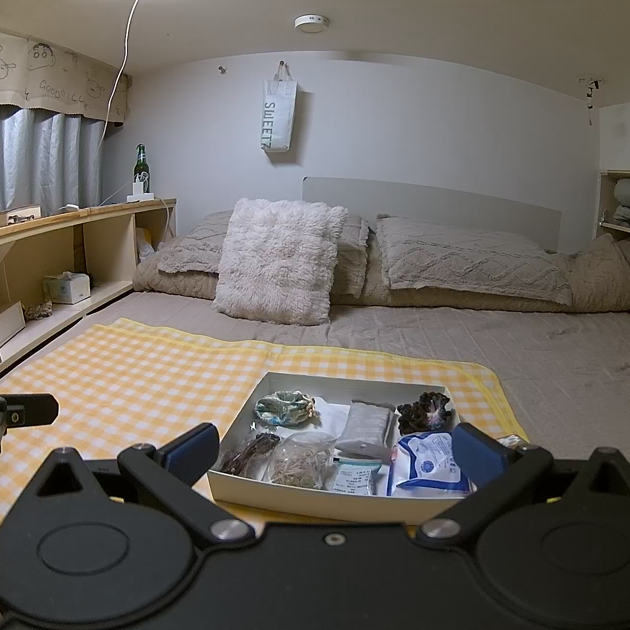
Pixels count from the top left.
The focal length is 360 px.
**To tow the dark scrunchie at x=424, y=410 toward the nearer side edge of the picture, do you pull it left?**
No.

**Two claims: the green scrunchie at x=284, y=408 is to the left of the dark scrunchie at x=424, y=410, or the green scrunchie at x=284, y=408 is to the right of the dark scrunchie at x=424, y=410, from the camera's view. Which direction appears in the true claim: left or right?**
Left.

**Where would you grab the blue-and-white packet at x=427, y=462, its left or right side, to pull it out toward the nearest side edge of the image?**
Right.

